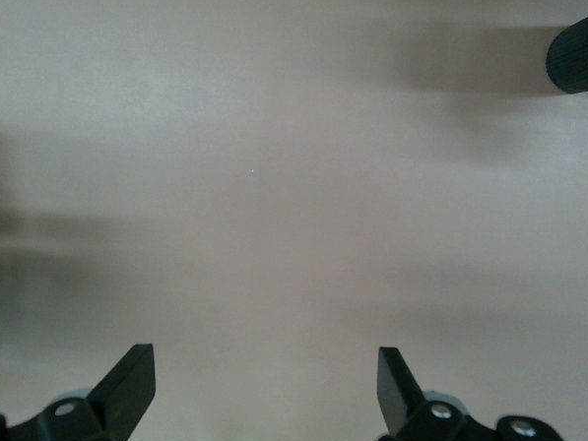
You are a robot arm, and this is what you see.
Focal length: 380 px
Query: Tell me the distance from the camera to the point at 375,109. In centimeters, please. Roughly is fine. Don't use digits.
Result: Fifty-seven centimetres
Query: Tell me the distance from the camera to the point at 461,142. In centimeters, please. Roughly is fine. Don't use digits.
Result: Fifty-seven centimetres
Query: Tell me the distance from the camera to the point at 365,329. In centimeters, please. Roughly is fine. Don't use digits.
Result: Sixty-two centimetres
